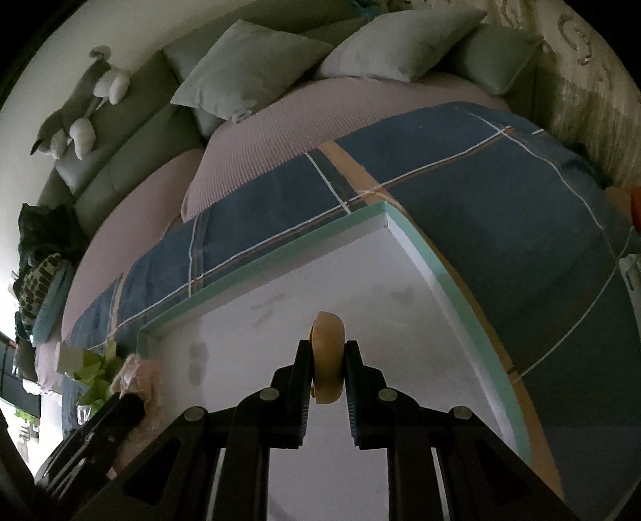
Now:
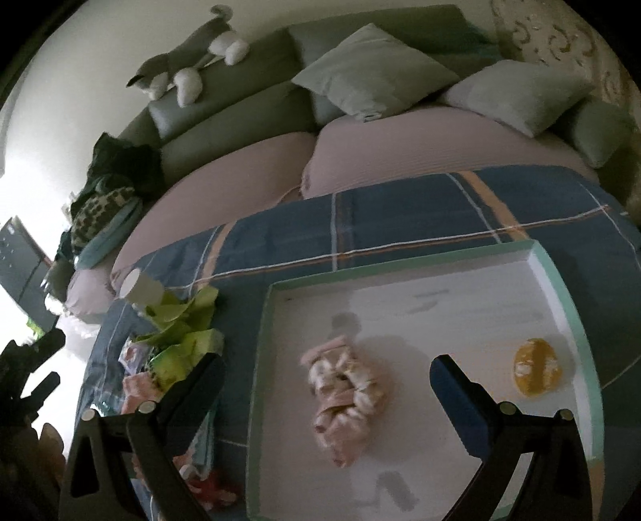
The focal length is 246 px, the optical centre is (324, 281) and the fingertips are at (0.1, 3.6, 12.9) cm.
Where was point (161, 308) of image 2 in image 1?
[84, 371]
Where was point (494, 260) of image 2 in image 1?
[338, 241]
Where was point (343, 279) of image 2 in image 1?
[187, 309]
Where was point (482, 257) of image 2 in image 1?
[321, 243]
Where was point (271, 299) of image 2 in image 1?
[141, 344]
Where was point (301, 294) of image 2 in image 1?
[166, 331]
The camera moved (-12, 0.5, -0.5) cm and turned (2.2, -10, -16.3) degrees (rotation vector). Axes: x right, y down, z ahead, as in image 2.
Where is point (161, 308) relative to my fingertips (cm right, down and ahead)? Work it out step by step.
Match in image 1: (84, 371)
Lens distortion: too large to triangulate
Depth by eye ≈ 26.8 cm
Right of the camera ≈ -21.3 cm
Down from the camera ≈ 3.5 cm
Offset = (right, down, depth) - fingertips = (-21.3, 3.5, 26.8) - (0.1, 3.6, 12.9) = (-21.4, -0.1, 13.9) cm
Between the fingers? no
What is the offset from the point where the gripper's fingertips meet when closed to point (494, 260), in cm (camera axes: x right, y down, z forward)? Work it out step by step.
Match in image 1: (338, 241)
Lens distortion: too large to triangulate
Depth by eye ≈ 20.9 cm
Right of the camera ≈ 17.5 cm
Down from the camera ≈ -2.2 cm
Offset = (right, down, depth) - fingertips = (17.5, -2.2, 20.9) - (0.1, 3.6, 12.9) = (17.4, -5.8, 8.0) cm
Between the fingers? no
